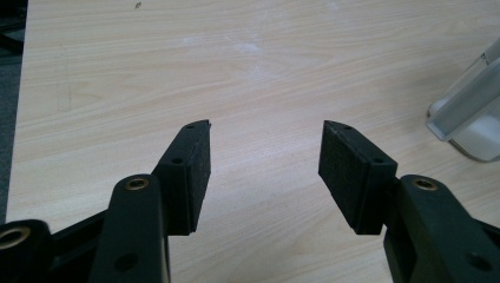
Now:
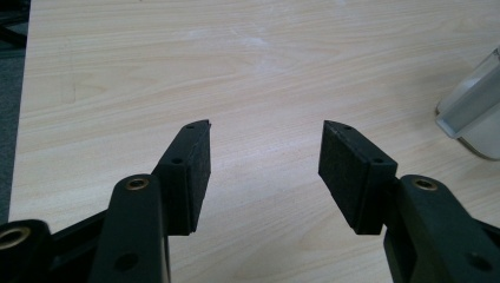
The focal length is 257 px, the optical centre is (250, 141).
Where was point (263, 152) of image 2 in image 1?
[257, 158]
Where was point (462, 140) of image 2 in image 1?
[453, 143]
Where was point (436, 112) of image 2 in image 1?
[428, 115]
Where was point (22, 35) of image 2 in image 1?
[20, 42]
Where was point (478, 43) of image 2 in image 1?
[469, 45]
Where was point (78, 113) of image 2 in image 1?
[74, 122]
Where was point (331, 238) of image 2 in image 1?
[324, 242]
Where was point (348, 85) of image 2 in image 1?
[341, 89]
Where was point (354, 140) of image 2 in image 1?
on the gripper
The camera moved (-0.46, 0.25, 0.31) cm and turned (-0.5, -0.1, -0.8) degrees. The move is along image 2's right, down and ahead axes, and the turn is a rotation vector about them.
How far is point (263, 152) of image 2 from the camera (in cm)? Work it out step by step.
In image 1: (257, 158)
Lens distortion: small
With the camera's turn undone = (257, 158) rotated by (0.5, 0.1, 0.8) degrees = (257, 156)
Shift in x = 257 − 263 = -6 px, too small to triangulate
Depth ≈ 19.7 cm
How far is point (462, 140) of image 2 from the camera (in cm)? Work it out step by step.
In image 1: (453, 143)
Lens distortion: small
With the camera's turn undone = (453, 143) rotated by (0.5, 0.1, 0.8) degrees = (454, 144)
Shift in x = 454 − 462 = -8 px, too small to triangulate
Depth ≈ 22.9 cm
